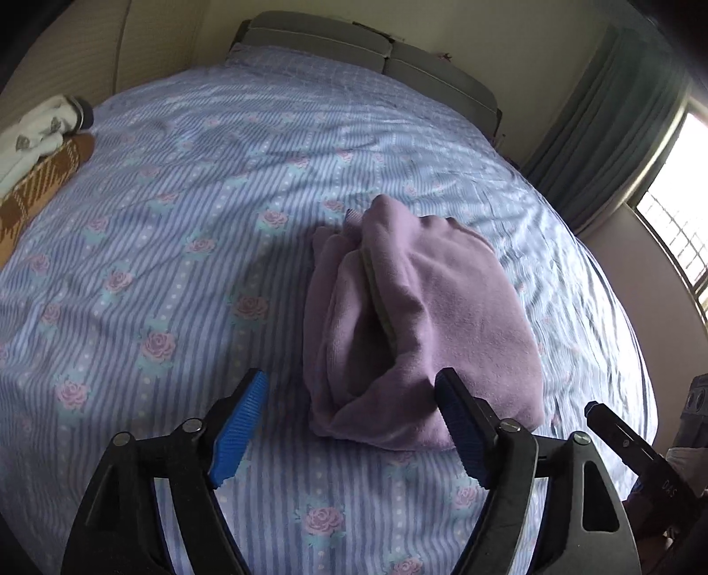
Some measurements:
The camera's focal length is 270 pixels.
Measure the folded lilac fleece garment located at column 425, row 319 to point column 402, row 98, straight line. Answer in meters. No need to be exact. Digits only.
1.28
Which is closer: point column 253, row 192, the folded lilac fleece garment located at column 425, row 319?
folded lilac fleece garment located at column 425, row 319
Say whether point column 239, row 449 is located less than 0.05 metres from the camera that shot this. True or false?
False
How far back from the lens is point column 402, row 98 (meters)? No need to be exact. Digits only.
0.98
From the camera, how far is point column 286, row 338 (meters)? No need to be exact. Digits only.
0.17
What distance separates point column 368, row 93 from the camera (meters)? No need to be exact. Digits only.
0.85
